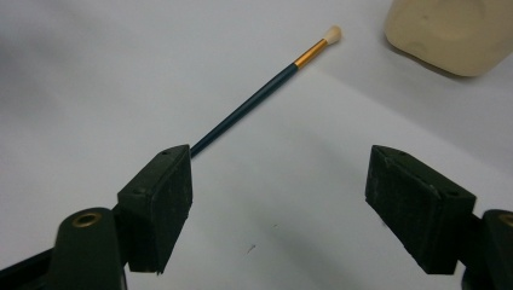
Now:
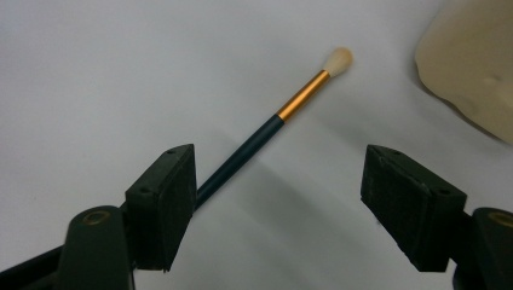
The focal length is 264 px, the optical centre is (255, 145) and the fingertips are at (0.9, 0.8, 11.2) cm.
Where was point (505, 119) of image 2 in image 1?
[443, 50]
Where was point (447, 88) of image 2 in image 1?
[403, 38]
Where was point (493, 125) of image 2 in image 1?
[440, 59]
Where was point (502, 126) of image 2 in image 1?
[445, 58]
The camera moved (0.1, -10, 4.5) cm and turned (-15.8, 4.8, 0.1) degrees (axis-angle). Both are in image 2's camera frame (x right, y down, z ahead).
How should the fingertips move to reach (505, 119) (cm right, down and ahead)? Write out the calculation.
Same point in image 1: (443, 50)
Lens distortion: small
Without the rotation = (443, 50) rotated by (15.8, -4.8, -0.1) degrees = (436, -35)
Parallax in y = -35 − 119 = -154 px
Pixels from centre = -35 − 145 = -180 px
Depth = (focal length × move down − pixels from centre × move ahead) / parallax = (264 × (-10) − (-180) × 4.5) / (-154) = (-2640 − (-810)) / (-154) = -1830 / (-154) = 11.9 cm
Right of the camera = (x − centre x) × depth / focal length = (505 − 255) × 11.9 / 264 = 11.3 cm
Down from the camera = (y − centre y) × depth / focal length = (119 − 145) × 11.9 / 264 = -1.2 cm
From the fingertips = (right, down, depth) − fingertips = (11.3, -1.2, 11.9) − (0.9, 0.8, 11.2) = (10.4, -2.0, 0.7) cm
Between the fingers? no
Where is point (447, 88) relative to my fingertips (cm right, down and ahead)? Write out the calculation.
Same point in image 1: (403, 38)
Lens distortion: small
Without the rotation = (403, 38) rotated by (15.8, -4.8, -0.1) degrees = (397, -52)
Parallax in y = -52 − 88 = -140 px
Pixels from centre = -52 − 145 = -197 px
Depth = (focal length × move down − pixels from centre × move ahead) / parallax = (264 × (-10) − (-197) × 4.5) / (-140) = (-2640 − (-886.5)) / (-140) = -1753.5 / (-140) = 12.5 cm
Right of the camera = (x − centre x) × depth / focal length = (447 − 255) × 12.5 / 264 = 9.1 cm
Down from the camera = (y − centre y) × depth / focal length = (88 − 145) × 12.5 / 264 = -2.7 cm
From the fingertips = (right, down, depth) − fingertips = (9.1, -2.7, 12.5) − (0.9, 0.8, 11.2) = (8.2, -3.5, 1.3) cm
Between the fingers? no
